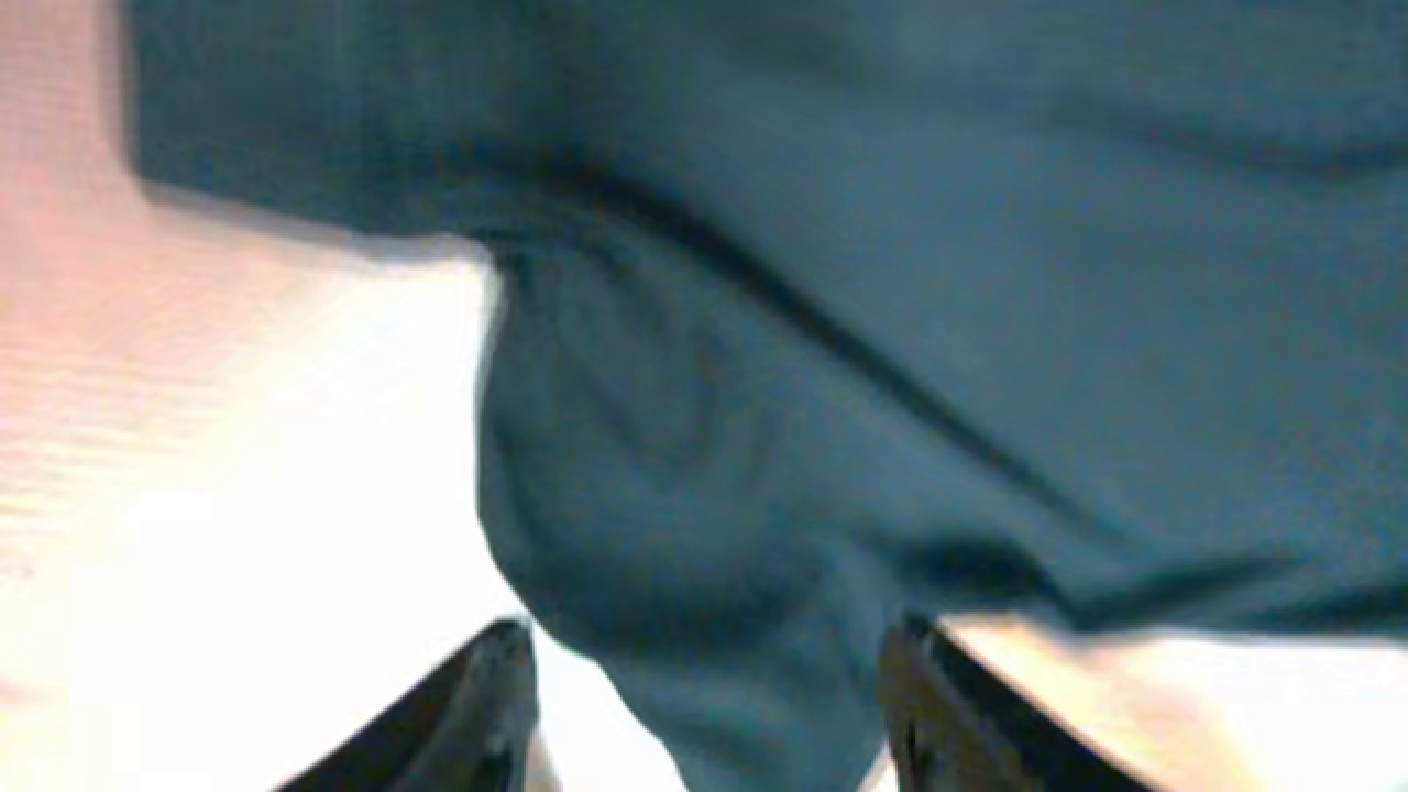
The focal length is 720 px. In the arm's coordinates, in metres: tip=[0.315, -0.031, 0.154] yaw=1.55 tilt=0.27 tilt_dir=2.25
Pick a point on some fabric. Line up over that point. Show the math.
Fabric: at (951, 348)
Where the gripper would land: (608, 362)
Offset right in the picture ≈ 0.132 m
Offset up in the picture ≈ 0.002 m
Picture right, in the arm's axes = (cos(yaw), sin(yaw)) = (cos(1.55), sin(1.55)) = (0.021, 1.000)
Picture up, in the arm's axes = (-sin(yaw), cos(yaw)) = (-1.000, 0.021)
Move = offset right · picture right + offset up · picture up = 0.132 · (0.021, 1.000) + 0.002 · (-1.000, 0.021) = (0.001, 0.132) m
New position = tip + move = (0.315, -0.031) + (0.001, 0.132) = (0.316, 0.101) m
Distance to move = √(0.001² + 0.132²) = 0.132 m
Lined up before moving (within 0.02 m)? 0.132 ≥ 0.02, so no
